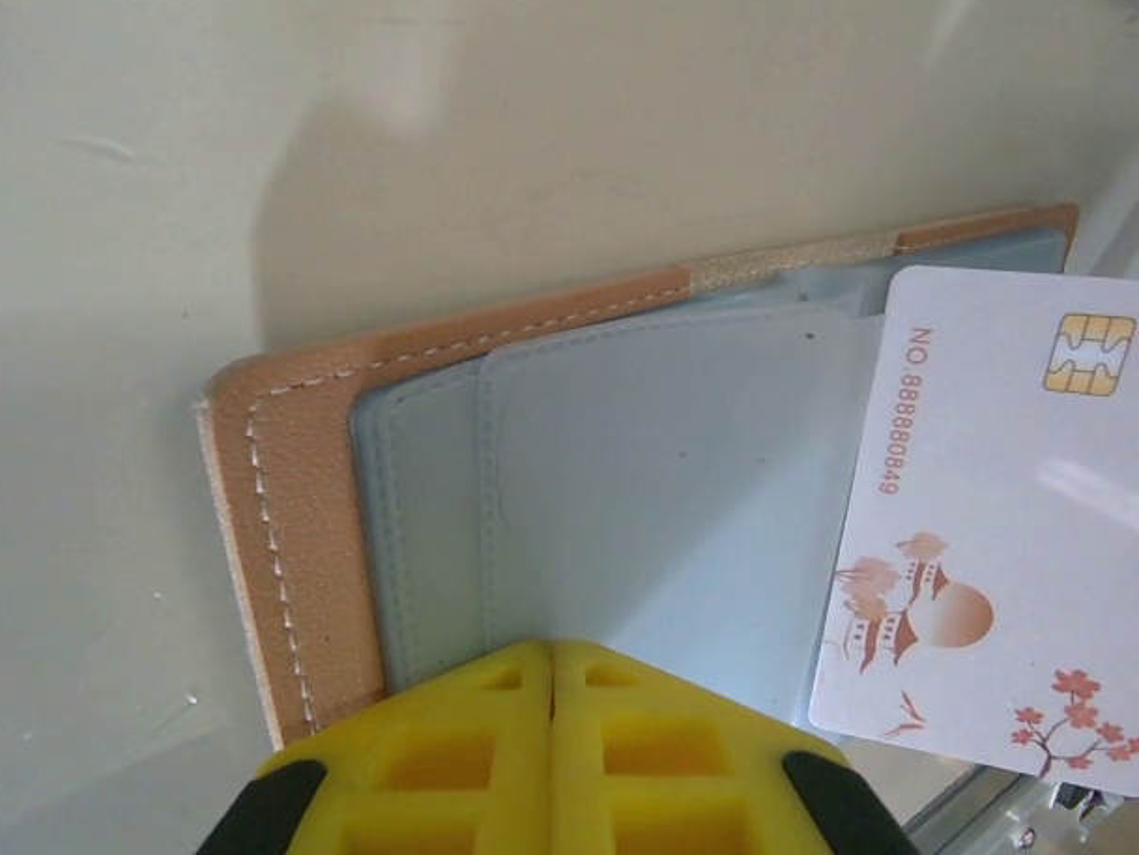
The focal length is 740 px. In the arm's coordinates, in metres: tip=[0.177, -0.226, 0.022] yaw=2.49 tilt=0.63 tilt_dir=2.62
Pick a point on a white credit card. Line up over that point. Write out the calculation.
White credit card: at (982, 625)
Going straight down, the gripper lands at: (518, 645)
Offset right in the image ≈ 0.063 m
Offset up in the image ≈ -0.007 m (measured in the arm's xy plane; from this camera angle, the point appears above the landing spot)
Image right, in the arm's axes = (cos(yaw), sin(yaw)) = (cos(2.49), sin(2.49)) = (-0.795, 0.606)
Image up, in the arm's axes = (-sin(yaw), cos(yaw)) = (-0.606, -0.795)
Move = offset right · image right + offset up · image up = 0.063 · (-0.795, 0.606) + (-0.007) · (-0.606, -0.795) = (-0.046, 0.044) m
Target = tip + move = (0.177, -0.226) + (-0.046, 0.044) = (0.131, -0.182) m
Distance to move = √((-0.046)² + 0.044²) = 0.064 m
Lined up to begin with (within 0.02 m)? 0.064 ≥ 0.02, so no
